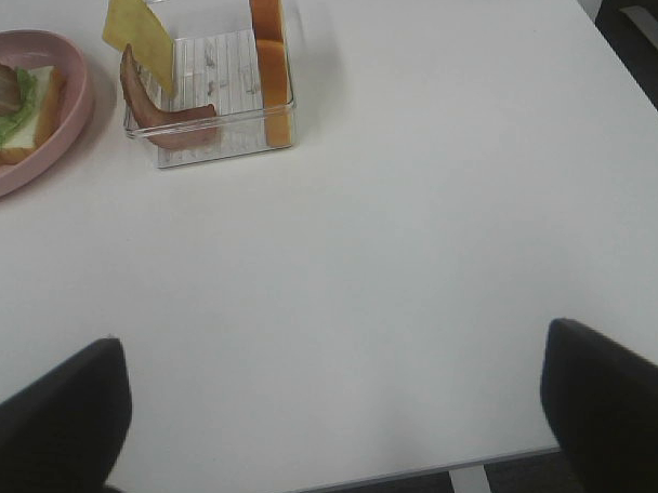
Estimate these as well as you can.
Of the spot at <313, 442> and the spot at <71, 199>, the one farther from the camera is the spot at <71, 199>.
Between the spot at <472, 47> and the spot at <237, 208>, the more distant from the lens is the spot at <472, 47>.
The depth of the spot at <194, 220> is 42 cm.
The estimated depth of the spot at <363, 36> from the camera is 52 cm.
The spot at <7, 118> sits 46 cm from the camera.
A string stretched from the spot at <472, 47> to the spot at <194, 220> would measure 30 cm.
